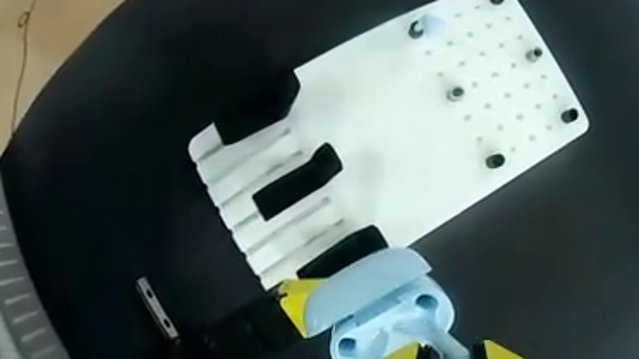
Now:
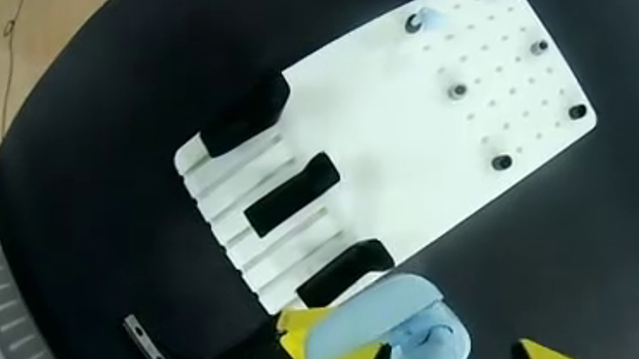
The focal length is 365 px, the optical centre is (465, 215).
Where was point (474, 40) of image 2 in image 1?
[473, 46]
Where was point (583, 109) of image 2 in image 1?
[575, 113]
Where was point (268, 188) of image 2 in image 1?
[276, 175]
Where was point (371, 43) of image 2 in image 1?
[376, 47]
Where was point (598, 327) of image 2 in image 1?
[588, 326]
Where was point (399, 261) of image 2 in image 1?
[394, 247]
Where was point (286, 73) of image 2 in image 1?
[297, 71]
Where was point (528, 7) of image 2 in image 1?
[525, 17]
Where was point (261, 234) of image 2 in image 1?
[267, 218]
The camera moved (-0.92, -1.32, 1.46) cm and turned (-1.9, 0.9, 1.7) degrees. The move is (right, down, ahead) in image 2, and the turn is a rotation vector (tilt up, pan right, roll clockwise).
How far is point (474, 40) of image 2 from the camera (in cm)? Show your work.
Same point in image 1: (473, 46)
Lens distortion: too large to triangulate
Depth ≈ 25.2 cm
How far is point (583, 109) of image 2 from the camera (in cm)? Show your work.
Same point in image 1: (575, 113)
Lens distortion: too large to triangulate
Depth ≈ 27.3 cm
